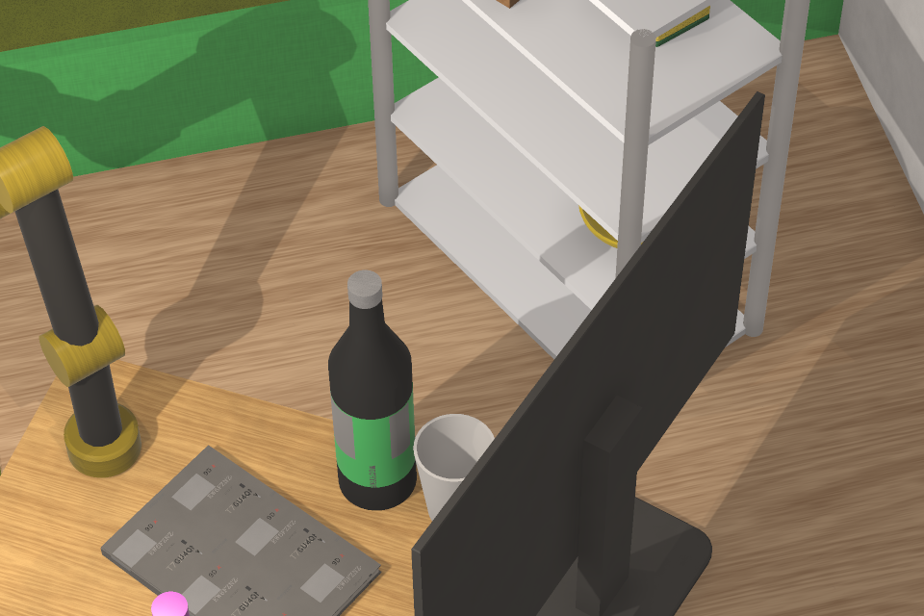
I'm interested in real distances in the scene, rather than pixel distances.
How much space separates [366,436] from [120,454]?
261mm

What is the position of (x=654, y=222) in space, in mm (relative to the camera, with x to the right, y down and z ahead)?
(173, -77, 2198)

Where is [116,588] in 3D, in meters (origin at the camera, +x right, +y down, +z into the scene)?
(-0.323, 0.263, 2.282)

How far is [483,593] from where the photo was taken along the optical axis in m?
1.982

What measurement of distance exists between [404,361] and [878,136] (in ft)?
2.292

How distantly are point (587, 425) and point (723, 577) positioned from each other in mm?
322

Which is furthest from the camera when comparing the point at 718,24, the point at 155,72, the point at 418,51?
the point at 155,72

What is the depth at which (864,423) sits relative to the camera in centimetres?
239.1

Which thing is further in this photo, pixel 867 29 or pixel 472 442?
pixel 867 29

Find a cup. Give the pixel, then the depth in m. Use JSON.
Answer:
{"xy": [448, 455], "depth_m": 2.312}

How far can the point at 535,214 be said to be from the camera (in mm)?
2377

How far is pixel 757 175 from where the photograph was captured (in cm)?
259.1

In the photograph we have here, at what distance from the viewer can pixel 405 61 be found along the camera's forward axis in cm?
258.5

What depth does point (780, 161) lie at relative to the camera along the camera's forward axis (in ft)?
7.377

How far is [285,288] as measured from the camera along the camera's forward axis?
98.55 inches

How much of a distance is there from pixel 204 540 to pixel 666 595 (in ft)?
1.434

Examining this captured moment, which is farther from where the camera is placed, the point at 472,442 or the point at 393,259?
the point at 393,259

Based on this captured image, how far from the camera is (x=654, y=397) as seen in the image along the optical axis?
2.183 m
